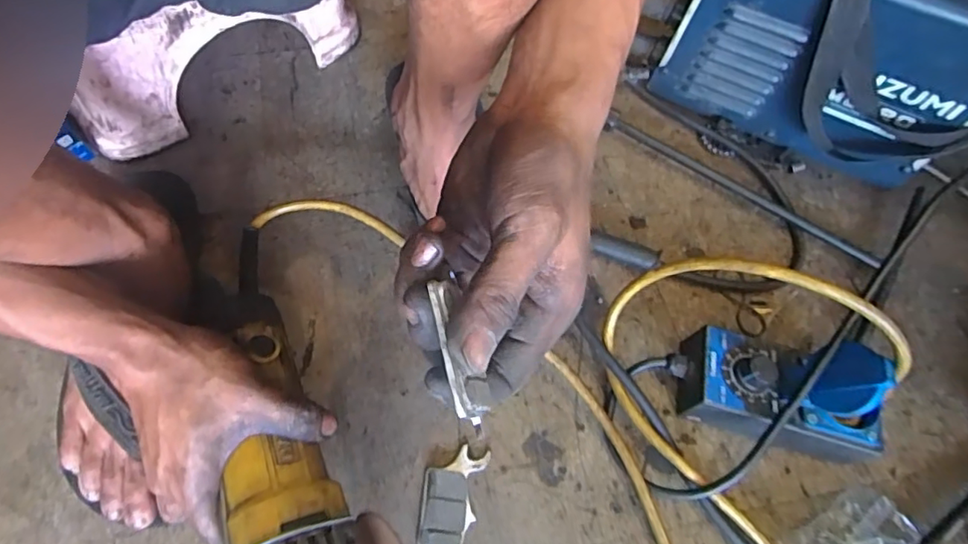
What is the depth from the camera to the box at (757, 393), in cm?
38.2
